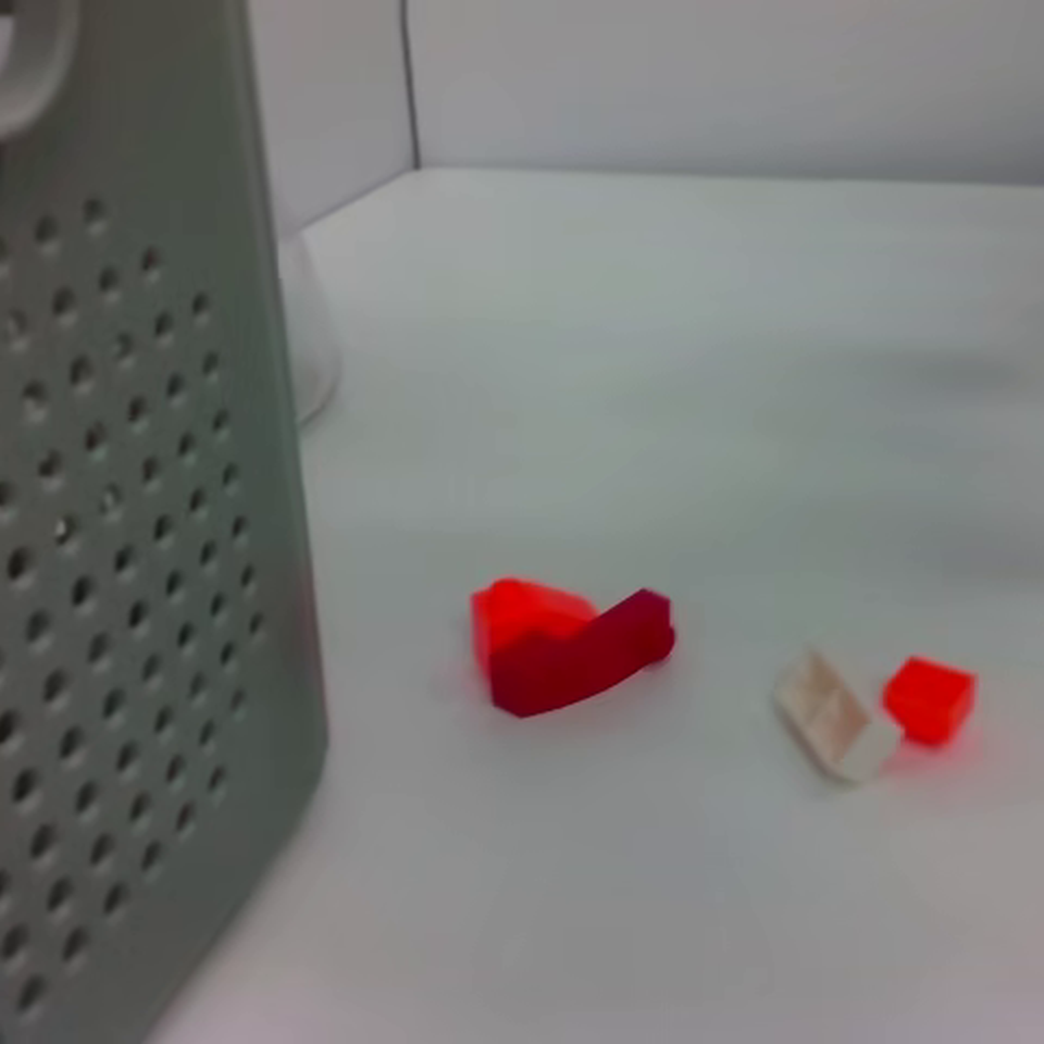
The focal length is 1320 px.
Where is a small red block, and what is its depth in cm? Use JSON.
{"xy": [927, 697], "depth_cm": 29.4}
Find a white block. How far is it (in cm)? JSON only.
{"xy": [838, 721], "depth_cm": 29.1}
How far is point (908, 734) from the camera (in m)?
0.297
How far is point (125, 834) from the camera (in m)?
0.212
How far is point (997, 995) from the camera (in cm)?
23.5
